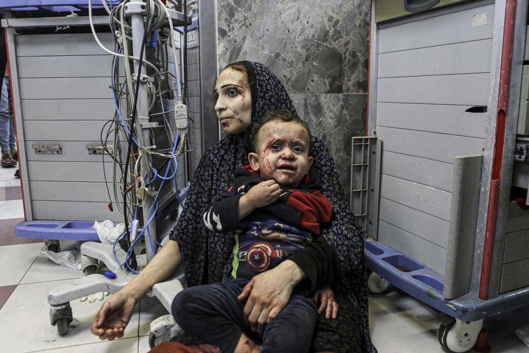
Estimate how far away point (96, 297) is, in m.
1.944
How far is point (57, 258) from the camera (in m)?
2.307
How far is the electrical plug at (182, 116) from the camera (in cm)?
163.7
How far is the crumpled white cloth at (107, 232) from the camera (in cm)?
211.7
